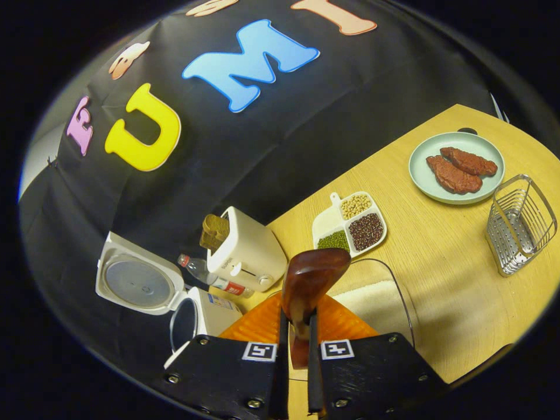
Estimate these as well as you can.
Camera-to-small bottle at pixel 207,277 range?
Answer:
39.2cm.
How distant is the spot at 250,347 from the cooker at pixel 187,318?
Answer:
34.7cm.
What's the distance to the spot at 284,147 from the camera position?
Answer:
53.9cm.
Are the camera and the white toaster at pixel 248,251 more than 78cm apart?
Answer:
Nope.
between the wooden spoon at pixel 312,271 and the pale plate at pixel 420,175 which is further from camera
Answer:
The pale plate.
